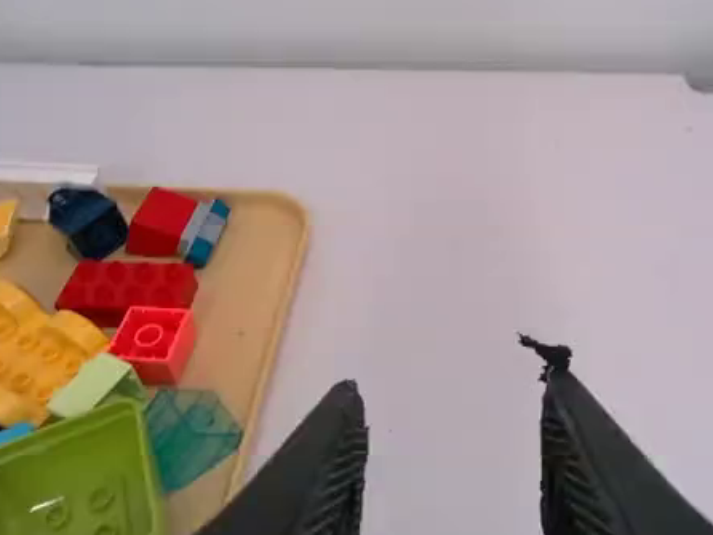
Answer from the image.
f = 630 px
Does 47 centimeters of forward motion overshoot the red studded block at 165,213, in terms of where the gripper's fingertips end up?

Yes

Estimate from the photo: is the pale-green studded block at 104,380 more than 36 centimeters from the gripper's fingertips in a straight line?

No

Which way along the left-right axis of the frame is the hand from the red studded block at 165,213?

Right

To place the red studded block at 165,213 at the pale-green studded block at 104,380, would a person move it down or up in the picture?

Down

